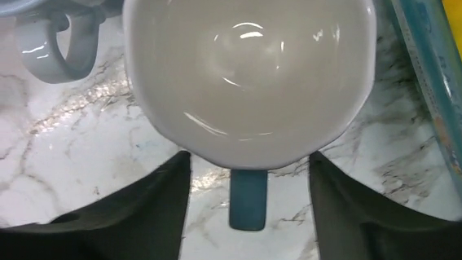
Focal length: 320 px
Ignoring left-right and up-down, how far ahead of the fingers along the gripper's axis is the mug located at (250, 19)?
about 2.2 cm

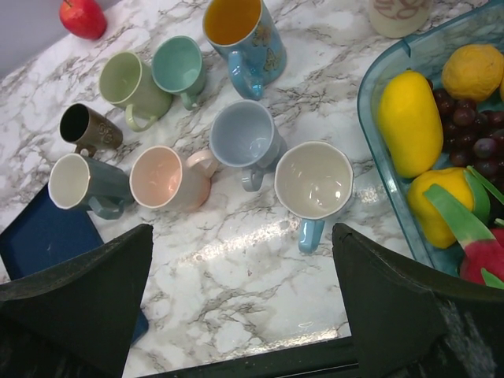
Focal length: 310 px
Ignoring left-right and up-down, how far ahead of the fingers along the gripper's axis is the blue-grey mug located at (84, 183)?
about 23.7 cm

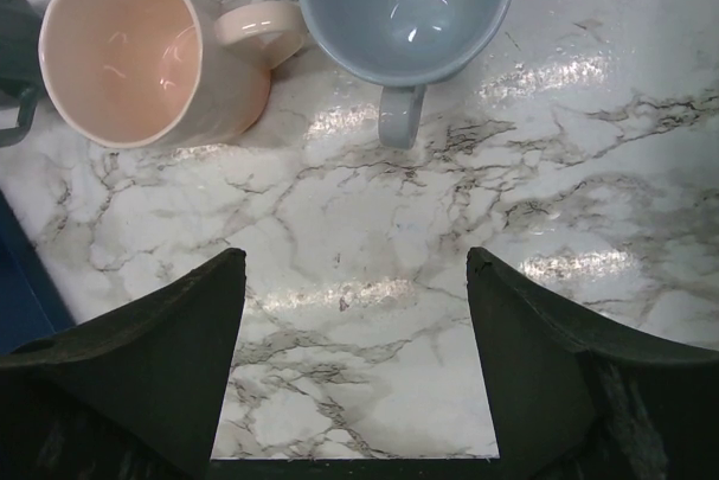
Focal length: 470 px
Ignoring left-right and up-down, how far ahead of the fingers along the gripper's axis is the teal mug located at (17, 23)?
about 17.4 cm

